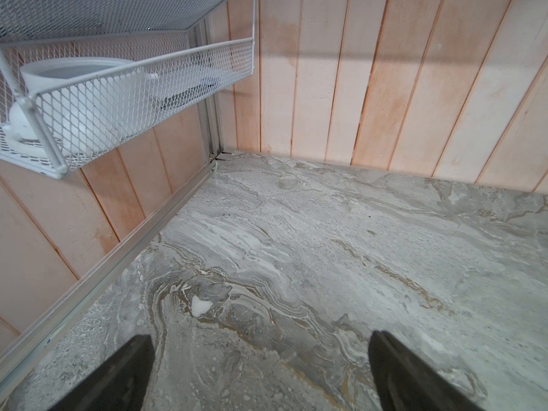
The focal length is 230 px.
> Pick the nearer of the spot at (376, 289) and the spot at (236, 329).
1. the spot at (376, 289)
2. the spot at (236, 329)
2
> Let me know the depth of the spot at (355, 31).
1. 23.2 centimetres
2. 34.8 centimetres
2
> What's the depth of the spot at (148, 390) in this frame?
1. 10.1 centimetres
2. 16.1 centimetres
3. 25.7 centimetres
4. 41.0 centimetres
2
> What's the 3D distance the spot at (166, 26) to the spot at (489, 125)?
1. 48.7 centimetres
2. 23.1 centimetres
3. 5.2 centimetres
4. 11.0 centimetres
1
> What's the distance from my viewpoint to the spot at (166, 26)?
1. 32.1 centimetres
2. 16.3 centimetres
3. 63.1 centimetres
1
